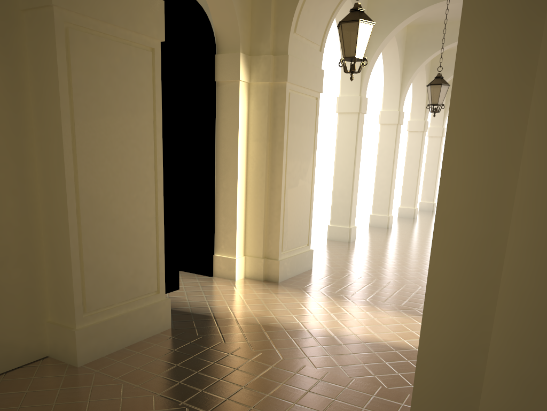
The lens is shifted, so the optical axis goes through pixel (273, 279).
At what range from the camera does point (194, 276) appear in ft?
30.0

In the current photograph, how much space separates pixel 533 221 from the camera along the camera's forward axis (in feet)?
6.06

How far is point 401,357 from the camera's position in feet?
18.9

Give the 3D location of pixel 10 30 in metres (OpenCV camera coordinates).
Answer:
(-2.49, -2.36, 4.43)

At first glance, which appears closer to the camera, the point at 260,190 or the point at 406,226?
the point at 260,190

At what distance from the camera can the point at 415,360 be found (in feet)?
18.6

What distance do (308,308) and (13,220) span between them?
4.34m

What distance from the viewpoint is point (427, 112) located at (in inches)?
750

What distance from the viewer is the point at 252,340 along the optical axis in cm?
609

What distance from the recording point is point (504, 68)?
8.66ft

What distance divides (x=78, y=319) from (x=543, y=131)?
15.4ft

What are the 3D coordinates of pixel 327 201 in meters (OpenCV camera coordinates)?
(3.03, -4.43, 26.37)

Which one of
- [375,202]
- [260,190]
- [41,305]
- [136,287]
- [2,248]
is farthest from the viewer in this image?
[375,202]

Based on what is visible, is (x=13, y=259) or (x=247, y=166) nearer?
(x=13, y=259)

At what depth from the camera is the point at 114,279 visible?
17.9ft

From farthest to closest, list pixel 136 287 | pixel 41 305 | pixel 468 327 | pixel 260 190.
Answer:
1. pixel 260 190
2. pixel 136 287
3. pixel 41 305
4. pixel 468 327

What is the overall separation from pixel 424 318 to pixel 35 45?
4.38 metres

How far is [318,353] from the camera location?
577 cm

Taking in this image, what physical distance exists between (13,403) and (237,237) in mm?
5175

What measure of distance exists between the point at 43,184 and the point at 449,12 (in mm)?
13454

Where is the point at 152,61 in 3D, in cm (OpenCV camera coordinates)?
(-141, -254, 545)

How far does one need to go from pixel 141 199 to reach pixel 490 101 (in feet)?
13.3

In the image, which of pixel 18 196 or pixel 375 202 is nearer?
pixel 18 196
